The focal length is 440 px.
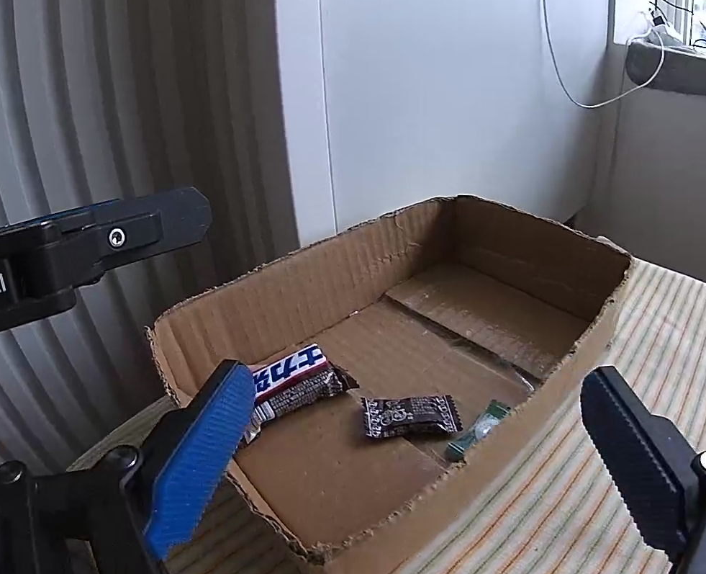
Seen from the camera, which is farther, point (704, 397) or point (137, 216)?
point (704, 397)

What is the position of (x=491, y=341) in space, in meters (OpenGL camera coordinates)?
(0.090, -0.036, -0.280)

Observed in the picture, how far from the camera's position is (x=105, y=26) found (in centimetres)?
26.8

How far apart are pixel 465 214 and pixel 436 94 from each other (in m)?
0.120

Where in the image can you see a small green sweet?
[478, 427]

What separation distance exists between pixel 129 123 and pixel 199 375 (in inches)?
8.66

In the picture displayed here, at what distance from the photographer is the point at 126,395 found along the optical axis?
41.7 centimetres

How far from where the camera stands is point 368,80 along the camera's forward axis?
309 millimetres

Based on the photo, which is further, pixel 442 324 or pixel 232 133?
pixel 232 133

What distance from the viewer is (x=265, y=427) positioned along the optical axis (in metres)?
0.234

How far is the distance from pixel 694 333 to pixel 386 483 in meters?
0.248

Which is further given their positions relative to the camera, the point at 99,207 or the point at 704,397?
the point at 704,397

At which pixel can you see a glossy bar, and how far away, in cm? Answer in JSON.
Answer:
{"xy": [297, 375], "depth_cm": 23.6}

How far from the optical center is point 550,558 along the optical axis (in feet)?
0.516

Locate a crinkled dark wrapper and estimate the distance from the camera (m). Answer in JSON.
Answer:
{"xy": [410, 415], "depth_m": 0.224}

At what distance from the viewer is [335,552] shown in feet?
0.392

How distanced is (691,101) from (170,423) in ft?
2.622

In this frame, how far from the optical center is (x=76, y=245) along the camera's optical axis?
0.321 feet

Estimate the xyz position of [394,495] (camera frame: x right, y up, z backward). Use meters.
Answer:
(0.017, -0.099, -0.194)

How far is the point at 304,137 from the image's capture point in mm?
285
